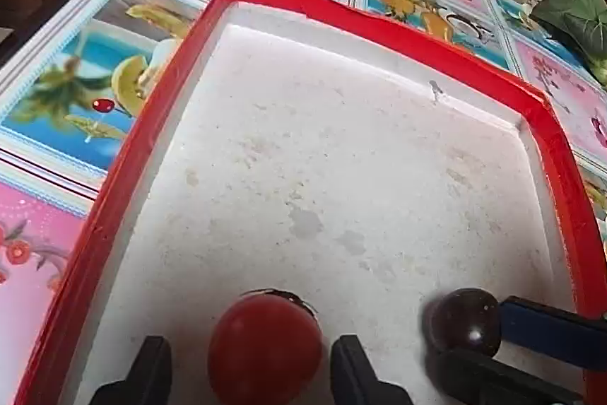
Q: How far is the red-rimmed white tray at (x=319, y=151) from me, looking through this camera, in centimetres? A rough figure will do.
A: Around 18 centimetres.
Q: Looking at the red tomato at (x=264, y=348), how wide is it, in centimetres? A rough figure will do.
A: I'd say 3 centimetres.
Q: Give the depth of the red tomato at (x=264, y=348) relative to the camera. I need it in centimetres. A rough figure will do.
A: Maybe 11 centimetres.
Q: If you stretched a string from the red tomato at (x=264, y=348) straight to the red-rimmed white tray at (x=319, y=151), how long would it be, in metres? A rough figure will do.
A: ~0.10 metres
